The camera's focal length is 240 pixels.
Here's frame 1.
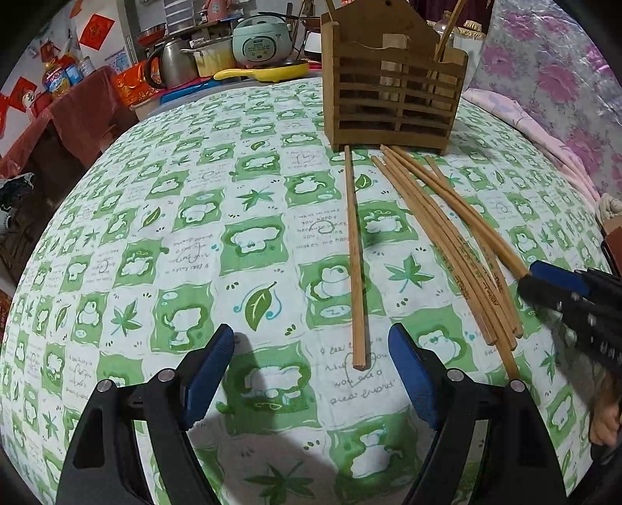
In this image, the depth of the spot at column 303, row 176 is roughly 19.8 centimeters.
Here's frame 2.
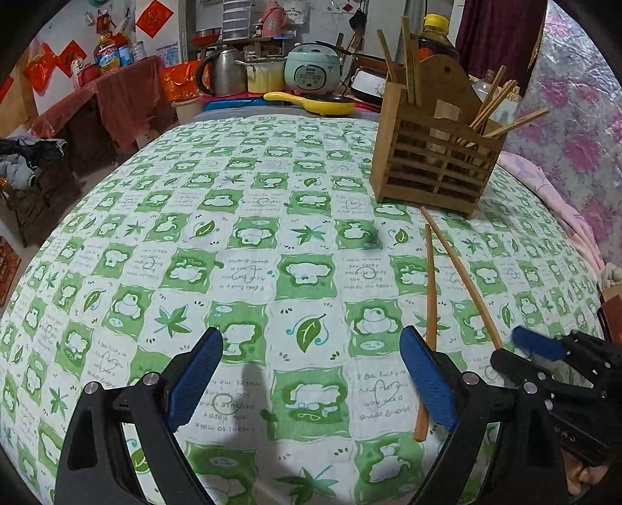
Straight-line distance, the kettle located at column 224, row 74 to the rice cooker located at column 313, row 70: 35.9 centimeters.
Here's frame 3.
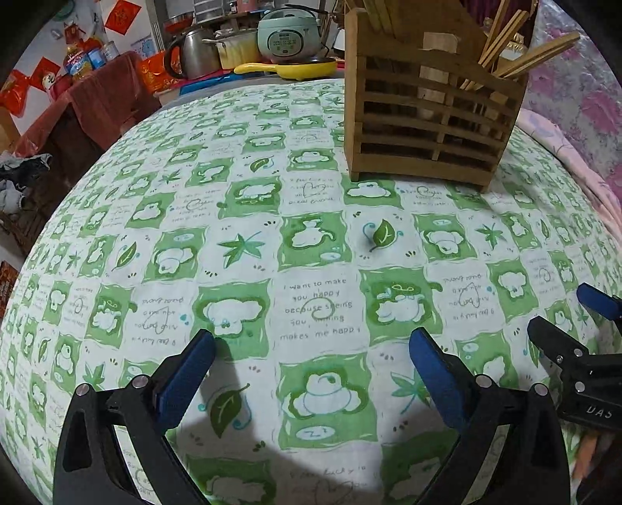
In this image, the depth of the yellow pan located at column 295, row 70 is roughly 40.9 centimeters.
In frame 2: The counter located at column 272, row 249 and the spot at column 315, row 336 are 8.4 centimeters apart.
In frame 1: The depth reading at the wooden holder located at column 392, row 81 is 16.7 centimeters.
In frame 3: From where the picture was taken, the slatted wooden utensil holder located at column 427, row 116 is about 13.4 centimeters away.
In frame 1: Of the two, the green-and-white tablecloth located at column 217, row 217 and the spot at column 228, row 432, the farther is the green-and-white tablecloth located at column 217, row 217.
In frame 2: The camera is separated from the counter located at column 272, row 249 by 19.7 centimeters.
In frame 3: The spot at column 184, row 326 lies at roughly 11.5 centimeters from the camera.
